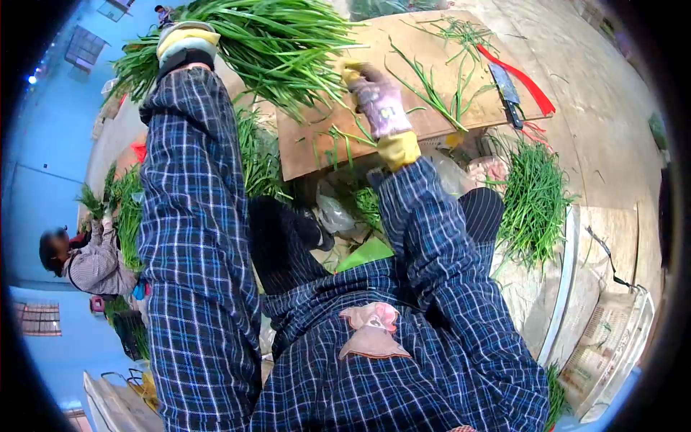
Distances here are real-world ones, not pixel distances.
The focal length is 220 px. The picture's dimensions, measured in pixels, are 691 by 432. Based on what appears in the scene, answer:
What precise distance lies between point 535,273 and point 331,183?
101.8 cm

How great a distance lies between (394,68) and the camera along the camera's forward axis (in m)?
0.546

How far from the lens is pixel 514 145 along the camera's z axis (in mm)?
748

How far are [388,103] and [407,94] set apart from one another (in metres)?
0.339

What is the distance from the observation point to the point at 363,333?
218mm

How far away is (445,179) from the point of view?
0.718 meters

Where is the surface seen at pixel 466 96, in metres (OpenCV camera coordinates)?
(0.362, -0.345, 0.479)

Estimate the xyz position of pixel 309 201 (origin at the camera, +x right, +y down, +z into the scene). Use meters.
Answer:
(-0.129, -0.076, 0.964)

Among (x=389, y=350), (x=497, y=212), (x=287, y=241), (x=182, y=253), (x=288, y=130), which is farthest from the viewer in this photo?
(x=288, y=130)

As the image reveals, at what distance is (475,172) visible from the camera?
2.508 ft

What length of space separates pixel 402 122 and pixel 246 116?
648 mm

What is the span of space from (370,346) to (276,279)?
340mm

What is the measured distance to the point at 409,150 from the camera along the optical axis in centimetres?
27.6

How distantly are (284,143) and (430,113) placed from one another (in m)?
0.424

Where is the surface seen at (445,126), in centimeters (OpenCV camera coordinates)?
(27.6, -24.0, 49.2)

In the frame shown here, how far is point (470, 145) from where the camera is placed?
0.798 m

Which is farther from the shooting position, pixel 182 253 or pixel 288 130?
pixel 288 130

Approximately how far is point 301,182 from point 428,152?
22.44 inches

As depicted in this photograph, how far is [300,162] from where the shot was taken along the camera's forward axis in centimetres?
59.5

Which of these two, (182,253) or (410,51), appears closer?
(182,253)

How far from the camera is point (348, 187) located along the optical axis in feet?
2.773

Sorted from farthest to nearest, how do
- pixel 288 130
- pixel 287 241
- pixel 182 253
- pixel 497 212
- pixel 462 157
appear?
pixel 462 157 > pixel 288 130 > pixel 287 241 > pixel 497 212 > pixel 182 253
